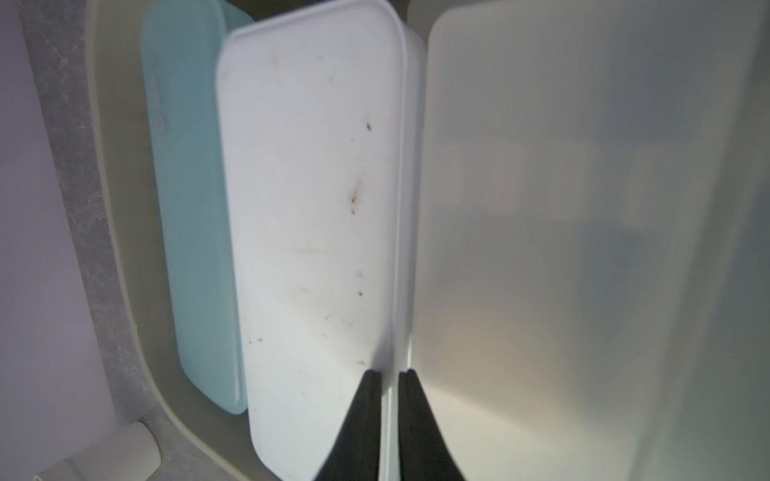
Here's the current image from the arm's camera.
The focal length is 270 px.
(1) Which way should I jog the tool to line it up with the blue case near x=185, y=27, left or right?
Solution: left
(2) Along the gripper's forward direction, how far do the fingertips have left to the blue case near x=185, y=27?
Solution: 7.4 cm
